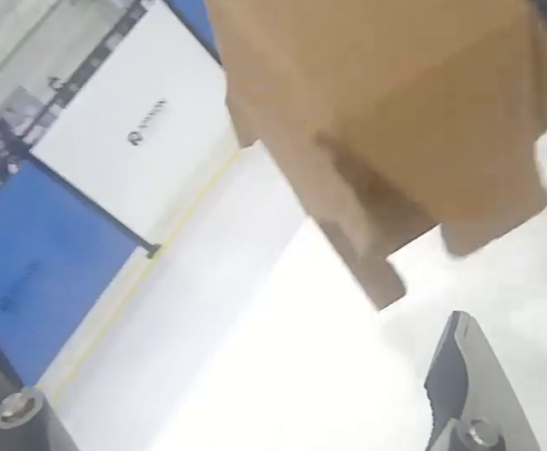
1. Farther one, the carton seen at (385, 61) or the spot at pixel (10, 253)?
The spot at pixel (10, 253)
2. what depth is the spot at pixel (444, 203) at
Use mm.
About 126 millimetres
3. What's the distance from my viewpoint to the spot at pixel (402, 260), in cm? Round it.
About 51 centimetres
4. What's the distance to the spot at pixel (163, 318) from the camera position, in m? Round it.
About 2.42 metres
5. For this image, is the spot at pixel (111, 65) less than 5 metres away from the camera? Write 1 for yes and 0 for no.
1
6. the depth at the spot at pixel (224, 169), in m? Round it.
About 3.30 metres
